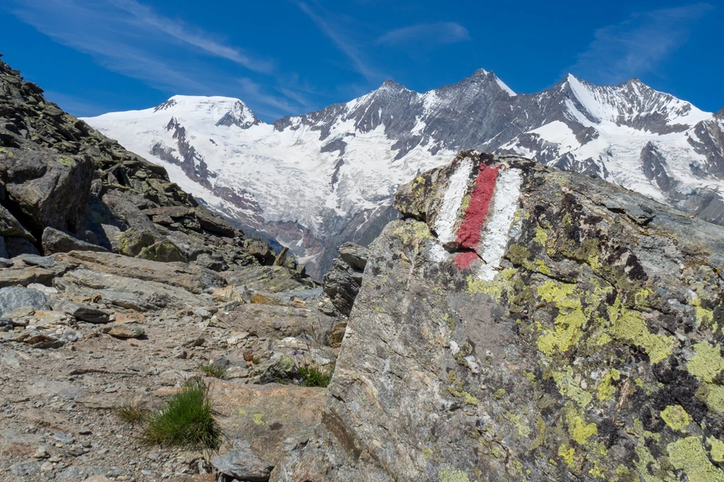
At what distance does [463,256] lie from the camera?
16.6 feet

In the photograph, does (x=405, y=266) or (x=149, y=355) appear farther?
(x=149, y=355)

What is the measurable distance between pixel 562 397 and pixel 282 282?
56.2 feet

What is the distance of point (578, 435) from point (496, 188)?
95.1 inches

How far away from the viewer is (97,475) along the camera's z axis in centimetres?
501

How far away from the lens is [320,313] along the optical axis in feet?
41.8

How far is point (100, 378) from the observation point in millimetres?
7431

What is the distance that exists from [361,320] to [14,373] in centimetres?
534

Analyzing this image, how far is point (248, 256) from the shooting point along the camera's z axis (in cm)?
3203

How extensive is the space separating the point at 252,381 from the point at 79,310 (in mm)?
4622

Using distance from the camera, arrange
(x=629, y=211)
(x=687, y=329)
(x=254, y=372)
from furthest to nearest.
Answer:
(x=254, y=372)
(x=629, y=211)
(x=687, y=329)

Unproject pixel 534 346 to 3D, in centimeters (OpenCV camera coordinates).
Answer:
(152, 93, 430)

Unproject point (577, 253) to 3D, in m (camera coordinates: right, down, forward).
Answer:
(1.89, 0.12, 4.32)

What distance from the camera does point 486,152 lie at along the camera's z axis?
5.13m

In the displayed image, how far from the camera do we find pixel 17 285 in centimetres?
1084

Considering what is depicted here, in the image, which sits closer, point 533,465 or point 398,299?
point 533,465

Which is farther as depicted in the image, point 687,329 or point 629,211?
point 629,211

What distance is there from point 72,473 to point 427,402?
3751 millimetres

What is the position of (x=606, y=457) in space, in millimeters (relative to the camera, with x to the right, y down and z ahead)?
(1859, 1652, 3715)

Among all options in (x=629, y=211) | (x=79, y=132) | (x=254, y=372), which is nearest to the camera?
(x=629, y=211)

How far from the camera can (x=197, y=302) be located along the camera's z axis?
12.9m

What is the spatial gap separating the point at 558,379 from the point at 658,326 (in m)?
0.87

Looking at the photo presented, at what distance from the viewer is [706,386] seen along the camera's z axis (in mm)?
3445
